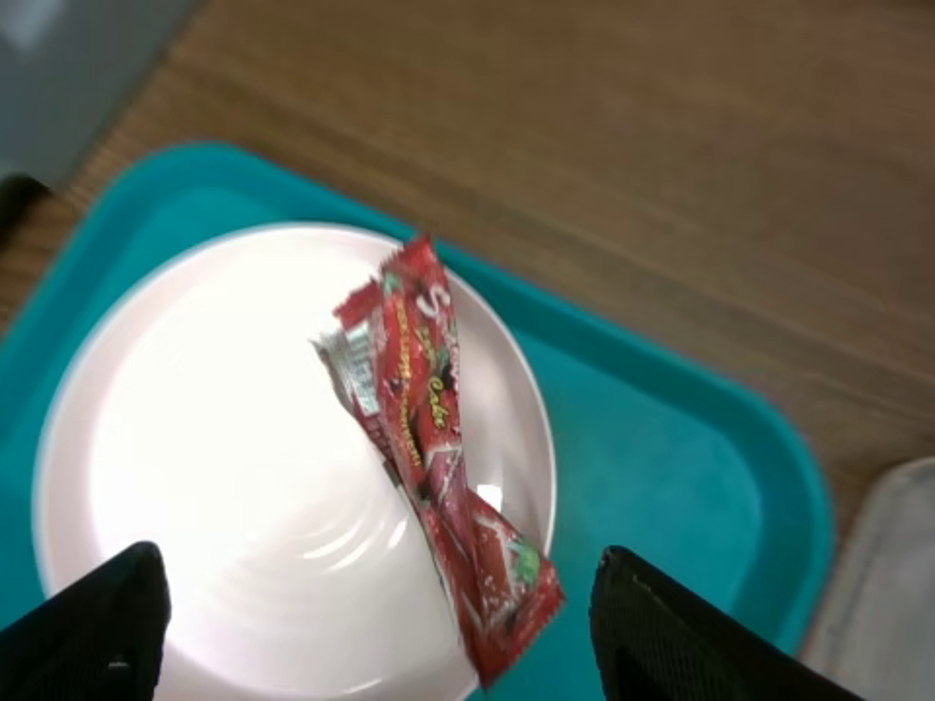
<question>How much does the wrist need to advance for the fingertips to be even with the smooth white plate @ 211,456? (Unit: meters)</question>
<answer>0.131</answer>
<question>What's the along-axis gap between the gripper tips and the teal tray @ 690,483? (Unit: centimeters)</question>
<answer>11.2</answer>
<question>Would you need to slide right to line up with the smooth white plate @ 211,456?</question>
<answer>no</answer>
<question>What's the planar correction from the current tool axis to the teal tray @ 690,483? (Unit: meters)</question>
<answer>0.111 to the right / 0.066 down</answer>
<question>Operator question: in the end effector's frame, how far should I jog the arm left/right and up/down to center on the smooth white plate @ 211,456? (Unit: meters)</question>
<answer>0.064 to the left / 0.067 down</answer>
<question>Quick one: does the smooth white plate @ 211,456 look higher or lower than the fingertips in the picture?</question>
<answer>higher</answer>
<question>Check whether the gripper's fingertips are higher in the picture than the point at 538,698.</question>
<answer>yes</answer>
